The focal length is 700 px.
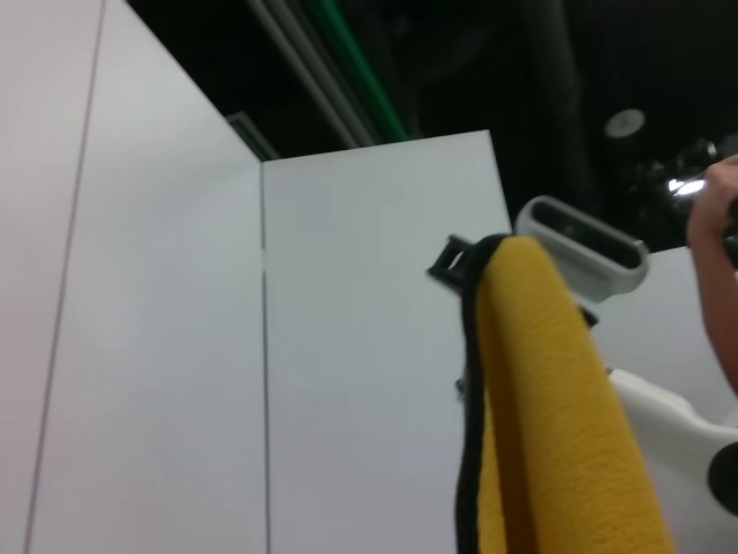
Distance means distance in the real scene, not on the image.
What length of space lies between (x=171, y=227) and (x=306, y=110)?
1839 millimetres

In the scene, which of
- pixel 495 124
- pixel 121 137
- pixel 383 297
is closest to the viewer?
pixel 121 137

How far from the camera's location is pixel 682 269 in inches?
57.76

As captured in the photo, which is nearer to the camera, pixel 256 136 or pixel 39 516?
pixel 39 516

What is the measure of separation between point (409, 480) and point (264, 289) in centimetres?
35.4

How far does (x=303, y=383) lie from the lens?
95.5 centimetres

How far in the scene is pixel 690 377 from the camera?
133.7cm

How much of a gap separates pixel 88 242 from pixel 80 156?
0.09m

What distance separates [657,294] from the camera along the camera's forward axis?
1.45m

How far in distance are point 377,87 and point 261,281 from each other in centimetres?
165.5

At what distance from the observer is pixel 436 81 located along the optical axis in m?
2.90

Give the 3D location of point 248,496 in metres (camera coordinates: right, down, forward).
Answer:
(-0.138, 0.261, 0.853)

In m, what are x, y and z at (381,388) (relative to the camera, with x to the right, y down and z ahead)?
(0.025, 0.143, 0.933)

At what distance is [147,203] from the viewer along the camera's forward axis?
0.81 metres

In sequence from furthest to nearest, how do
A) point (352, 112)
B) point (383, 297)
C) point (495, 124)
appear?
1. point (495, 124)
2. point (352, 112)
3. point (383, 297)

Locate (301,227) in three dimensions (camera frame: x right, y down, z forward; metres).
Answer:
(-0.094, -0.082, 1.085)

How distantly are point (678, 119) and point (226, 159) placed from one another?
123.53 inches

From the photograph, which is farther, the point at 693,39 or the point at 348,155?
the point at 693,39

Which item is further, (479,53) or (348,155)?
(479,53)

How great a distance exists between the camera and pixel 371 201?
1.09m

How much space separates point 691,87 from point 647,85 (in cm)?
20.8

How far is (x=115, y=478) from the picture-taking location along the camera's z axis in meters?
0.65

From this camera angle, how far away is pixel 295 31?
7.095ft
